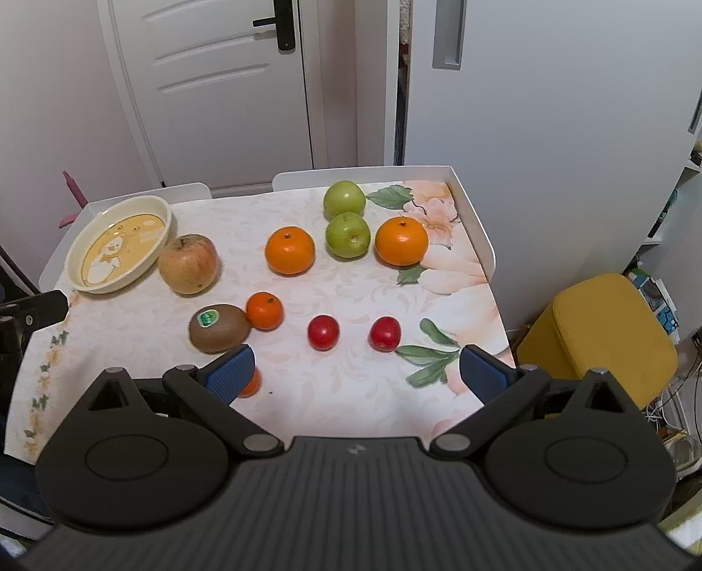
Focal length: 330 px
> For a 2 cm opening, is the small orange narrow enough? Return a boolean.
False
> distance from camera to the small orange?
31.4 cm.
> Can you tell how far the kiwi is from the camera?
29.5 cm.
